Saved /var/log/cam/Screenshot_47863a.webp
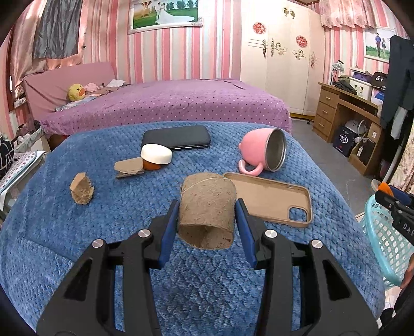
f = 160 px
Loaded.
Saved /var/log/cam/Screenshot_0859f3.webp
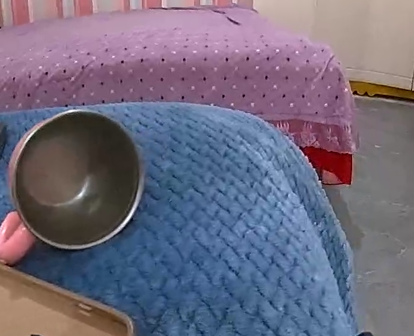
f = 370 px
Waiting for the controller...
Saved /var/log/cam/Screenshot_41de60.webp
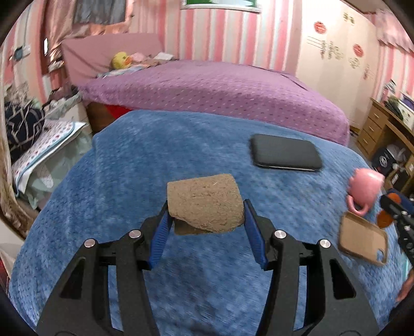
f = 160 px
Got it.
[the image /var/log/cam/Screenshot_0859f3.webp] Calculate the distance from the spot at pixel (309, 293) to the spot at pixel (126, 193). 4.9 in
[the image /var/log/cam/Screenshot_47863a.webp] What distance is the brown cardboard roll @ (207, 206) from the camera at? 4.2 in
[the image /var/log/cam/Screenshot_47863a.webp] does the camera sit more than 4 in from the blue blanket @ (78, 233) yes
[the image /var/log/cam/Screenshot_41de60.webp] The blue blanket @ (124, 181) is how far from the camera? 8.9 in
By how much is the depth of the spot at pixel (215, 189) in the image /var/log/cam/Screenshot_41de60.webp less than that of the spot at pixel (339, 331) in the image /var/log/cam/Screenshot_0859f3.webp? 2.0 in
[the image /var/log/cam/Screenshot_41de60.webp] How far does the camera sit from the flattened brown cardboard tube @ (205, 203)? 4.1 in
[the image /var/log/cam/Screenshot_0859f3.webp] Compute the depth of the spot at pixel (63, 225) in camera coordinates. 8.4 in
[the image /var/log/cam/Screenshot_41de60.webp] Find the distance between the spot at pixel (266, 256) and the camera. 2.4 in
